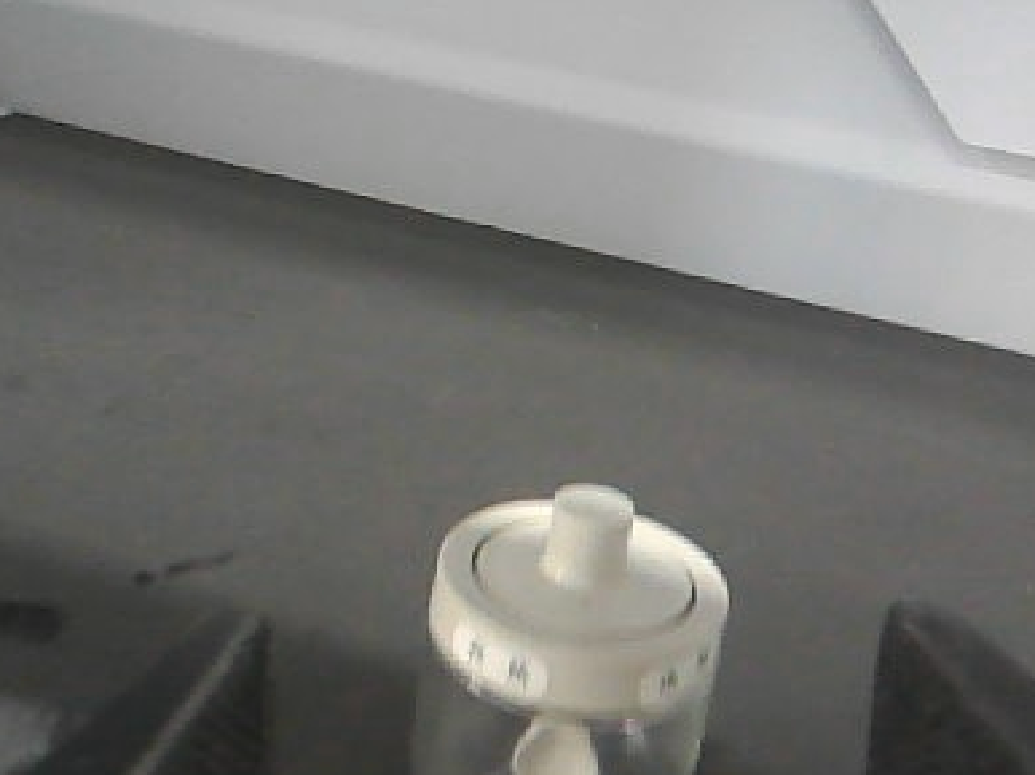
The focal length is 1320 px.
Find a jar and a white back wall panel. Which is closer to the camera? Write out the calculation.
Jar: at (572, 690), depth ≈ 33.0 cm
White back wall panel: at (604, 30), depth ≈ 88.2 cm
Depths: 33.0 < 88.2
Answer: jar
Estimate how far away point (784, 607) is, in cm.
52.4
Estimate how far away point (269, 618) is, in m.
0.461
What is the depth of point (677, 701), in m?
0.343
